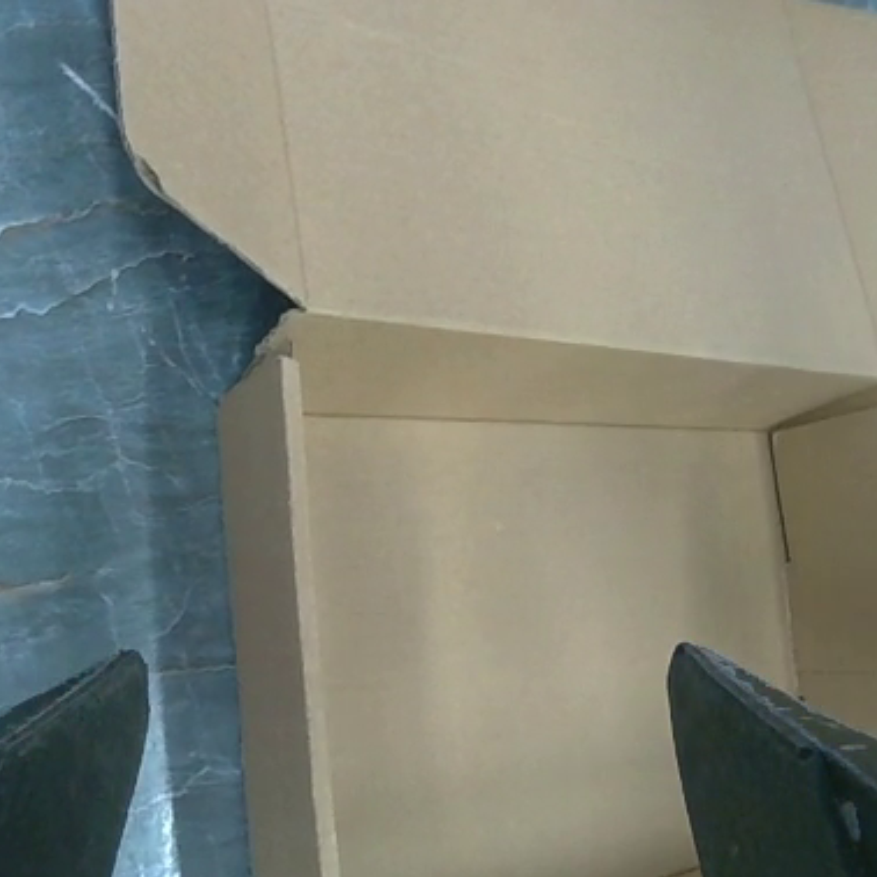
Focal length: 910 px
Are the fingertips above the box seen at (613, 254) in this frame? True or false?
false
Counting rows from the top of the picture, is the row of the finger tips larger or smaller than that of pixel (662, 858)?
smaller
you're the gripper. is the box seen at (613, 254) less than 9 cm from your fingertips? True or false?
false
